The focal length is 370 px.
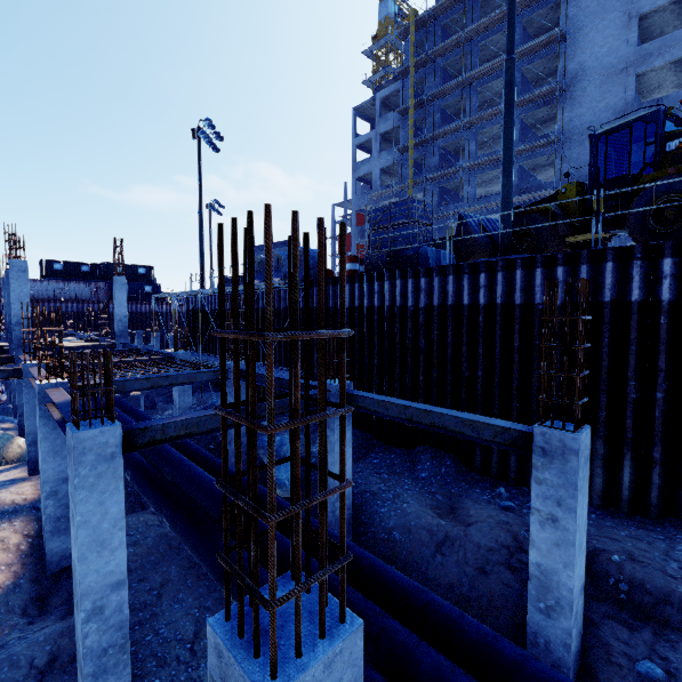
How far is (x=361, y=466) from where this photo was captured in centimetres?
1235

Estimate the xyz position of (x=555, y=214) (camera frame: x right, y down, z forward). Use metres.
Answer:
(7.04, -4.17, 11.86)

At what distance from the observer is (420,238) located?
43.9 feet

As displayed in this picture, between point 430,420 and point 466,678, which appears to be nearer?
point 466,678

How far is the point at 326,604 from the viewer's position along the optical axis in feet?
6.87

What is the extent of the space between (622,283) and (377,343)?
739cm

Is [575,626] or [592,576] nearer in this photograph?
[575,626]

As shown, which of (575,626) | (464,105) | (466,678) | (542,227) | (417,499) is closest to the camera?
(466,678)

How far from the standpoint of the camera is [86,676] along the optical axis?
5485 mm

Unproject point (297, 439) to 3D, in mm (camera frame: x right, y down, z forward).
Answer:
(-201, 455, 1707)

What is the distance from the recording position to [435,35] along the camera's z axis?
3693 cm

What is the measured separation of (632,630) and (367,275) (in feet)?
36.5

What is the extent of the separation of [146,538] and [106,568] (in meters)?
5.96

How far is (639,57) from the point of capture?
84.0ft

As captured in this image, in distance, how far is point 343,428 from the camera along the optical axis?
191cm

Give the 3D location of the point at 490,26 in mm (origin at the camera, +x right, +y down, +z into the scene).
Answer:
(13520, -28387, 32515)

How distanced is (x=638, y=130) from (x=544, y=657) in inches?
549

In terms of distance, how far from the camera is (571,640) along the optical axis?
207 inches

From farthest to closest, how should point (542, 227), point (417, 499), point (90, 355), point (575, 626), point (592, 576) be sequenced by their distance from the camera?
point (90, 355) > point (542, 227) > point (417, 499) > point (592, 576) > point (575, 626)

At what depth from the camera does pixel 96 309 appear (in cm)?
4307

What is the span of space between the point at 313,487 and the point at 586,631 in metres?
7.31

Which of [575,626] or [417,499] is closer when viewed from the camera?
[575,626]

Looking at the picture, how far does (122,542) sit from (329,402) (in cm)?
567
